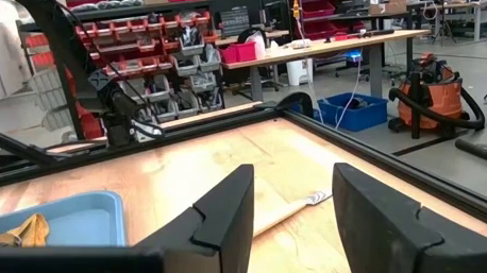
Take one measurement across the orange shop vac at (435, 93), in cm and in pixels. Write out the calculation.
Real size ≈ 53.7 cm
Opposite edges: (434, 55), (436, 129)
Apparent size = √((436 - 434)² + (129 - 55)²) = 74 px
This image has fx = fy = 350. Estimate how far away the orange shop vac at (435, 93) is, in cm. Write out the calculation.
Depth = focal length × real size / apparent size = 350 × 53.7 / 74 = 254.0 cm
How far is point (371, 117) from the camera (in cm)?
289.8
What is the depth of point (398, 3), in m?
3.474
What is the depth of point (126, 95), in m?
0.707
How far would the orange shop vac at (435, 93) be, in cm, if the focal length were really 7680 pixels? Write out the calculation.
Depth = focal length × real size / apparent size = 7680 × 53.7 / 74 = 5573.2 cm
